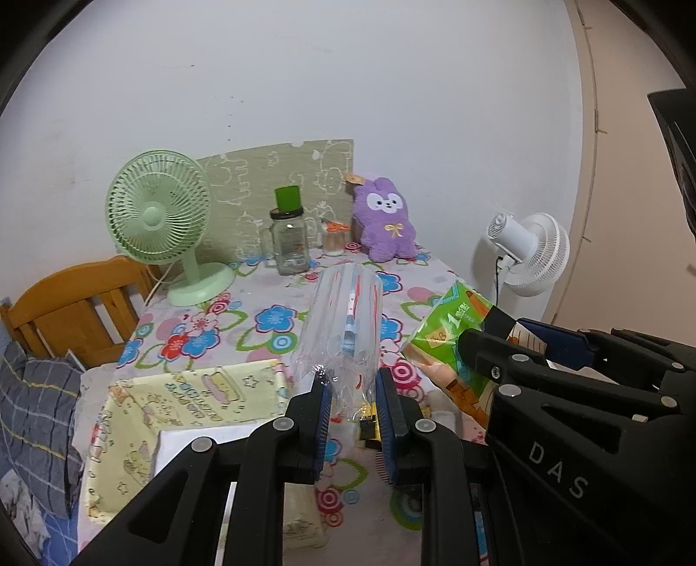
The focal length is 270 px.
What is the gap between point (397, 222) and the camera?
59.9cm

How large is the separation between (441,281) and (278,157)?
473 millimetres

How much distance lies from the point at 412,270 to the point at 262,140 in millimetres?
468

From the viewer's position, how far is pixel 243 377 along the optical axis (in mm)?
228

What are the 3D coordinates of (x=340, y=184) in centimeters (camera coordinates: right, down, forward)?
(-2.5, -30.6, 63.8)

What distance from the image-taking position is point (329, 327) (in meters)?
0.12

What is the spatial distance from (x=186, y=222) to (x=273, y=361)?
32.4 cm

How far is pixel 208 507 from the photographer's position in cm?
4.4

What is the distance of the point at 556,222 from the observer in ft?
2.02

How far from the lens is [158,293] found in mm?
539

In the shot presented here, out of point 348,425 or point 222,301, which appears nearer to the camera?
point 348,425

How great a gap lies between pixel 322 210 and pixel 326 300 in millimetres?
577

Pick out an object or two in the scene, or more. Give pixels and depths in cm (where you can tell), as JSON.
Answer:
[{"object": "wooden chair", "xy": [74, 304]}, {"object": "small toothpick jar", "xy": [334, 237], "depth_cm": 62.0}, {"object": "tissue pack", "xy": [447, 335], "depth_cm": 13.9}, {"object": "yellow fabric box", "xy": [174, 417], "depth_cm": 23.0}, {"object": "green desk fan", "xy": [163, 222], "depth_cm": 35.6}]

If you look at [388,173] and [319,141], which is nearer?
[319,141]

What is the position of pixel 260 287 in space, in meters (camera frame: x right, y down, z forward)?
(-0.188, -0.035, 0.540)

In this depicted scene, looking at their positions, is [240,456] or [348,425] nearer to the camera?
[240,456]

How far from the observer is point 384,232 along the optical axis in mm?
592

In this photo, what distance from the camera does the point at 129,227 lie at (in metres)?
0.33
